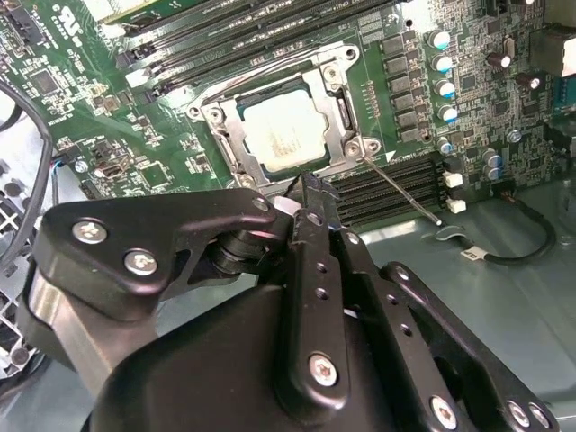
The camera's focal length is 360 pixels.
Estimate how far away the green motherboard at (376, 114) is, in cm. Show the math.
True span ≈ 30.7 cm
Edges: (43, 114), (565, 114)
Apparent span = 565 - 43 = 522 px
Distance = focal length · true span / apparent span = 360 · 30.7 / 522 = 21.2 cm
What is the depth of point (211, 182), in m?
0.236
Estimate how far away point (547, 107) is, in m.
0.202
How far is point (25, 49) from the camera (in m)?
0.193
